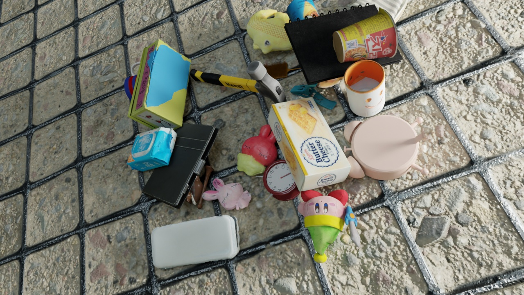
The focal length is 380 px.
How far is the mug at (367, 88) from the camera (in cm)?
82.2
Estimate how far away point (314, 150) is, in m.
0.781
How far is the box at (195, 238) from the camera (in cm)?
82.6
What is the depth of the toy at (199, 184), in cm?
88.6
